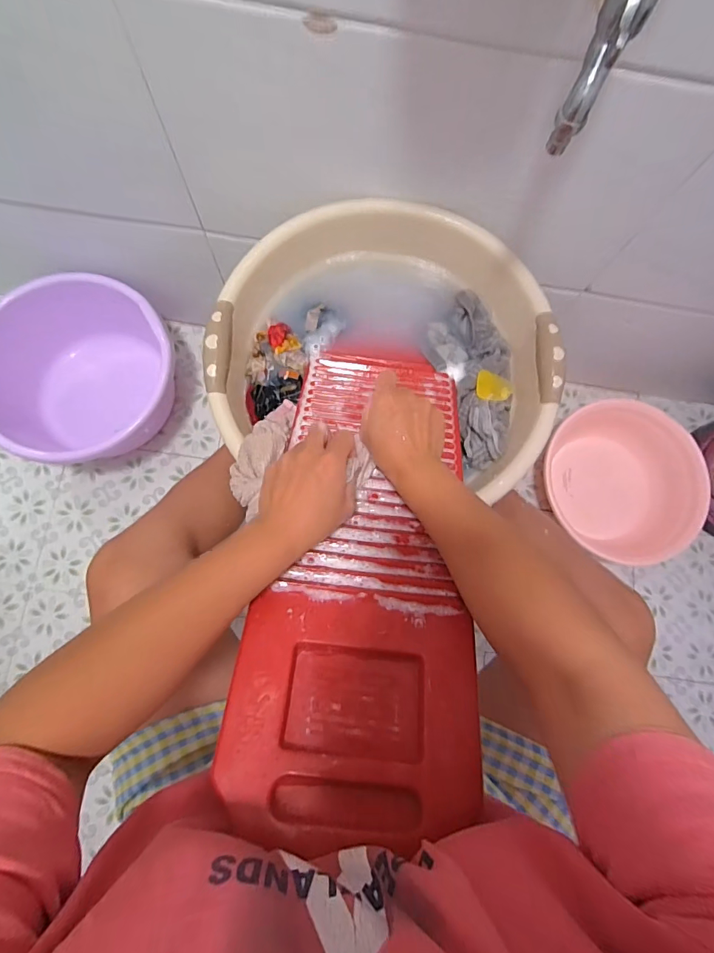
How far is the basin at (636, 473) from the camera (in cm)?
88.1
